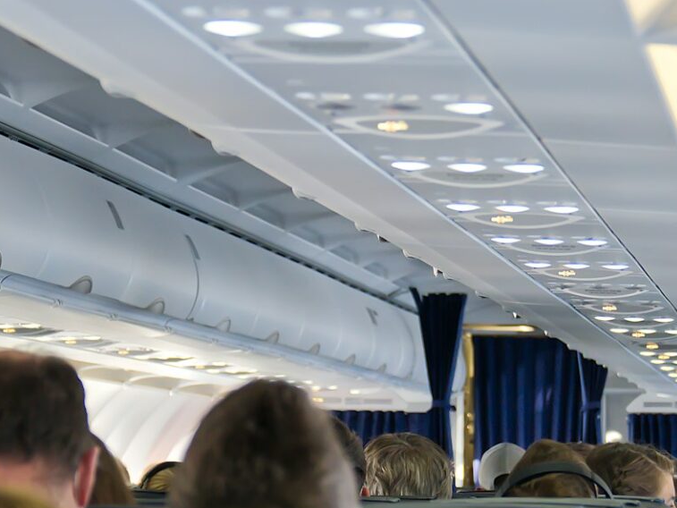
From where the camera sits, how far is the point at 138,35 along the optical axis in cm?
762

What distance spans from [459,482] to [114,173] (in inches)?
811

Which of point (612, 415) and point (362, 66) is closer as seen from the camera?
point (362, 66)

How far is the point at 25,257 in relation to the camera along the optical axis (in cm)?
1297

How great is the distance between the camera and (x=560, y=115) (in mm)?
8817

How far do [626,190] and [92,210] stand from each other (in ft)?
16.5

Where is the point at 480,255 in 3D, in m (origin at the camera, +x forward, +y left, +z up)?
(14.85, -1.16, -0.01)

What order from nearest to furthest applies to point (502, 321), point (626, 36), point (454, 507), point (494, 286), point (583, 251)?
point (454, 507)
point (626, 36)
point (583, 251)
point (494, 286)
point (502, 321)

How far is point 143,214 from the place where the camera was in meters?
15.8

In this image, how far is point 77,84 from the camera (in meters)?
13.0

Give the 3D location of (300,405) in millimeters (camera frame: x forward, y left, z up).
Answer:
(3776, 78, -314)

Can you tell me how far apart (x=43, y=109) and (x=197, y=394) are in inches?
540

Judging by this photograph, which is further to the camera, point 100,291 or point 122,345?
point 122,345

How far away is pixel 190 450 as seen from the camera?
3853 millimetres

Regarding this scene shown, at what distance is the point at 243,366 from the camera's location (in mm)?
21044

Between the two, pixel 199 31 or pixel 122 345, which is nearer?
pixel 199 31

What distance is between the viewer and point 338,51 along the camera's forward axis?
25.2ft

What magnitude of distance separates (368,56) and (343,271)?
1662 centimetres

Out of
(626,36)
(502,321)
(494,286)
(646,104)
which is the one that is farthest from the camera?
(502,321)

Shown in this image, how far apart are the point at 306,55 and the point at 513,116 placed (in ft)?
4.89

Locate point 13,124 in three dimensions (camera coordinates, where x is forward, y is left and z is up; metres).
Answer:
(13.67, 2.43, 0.97)

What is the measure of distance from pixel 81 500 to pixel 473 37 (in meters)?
3.37

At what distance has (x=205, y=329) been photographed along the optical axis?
1718 cm
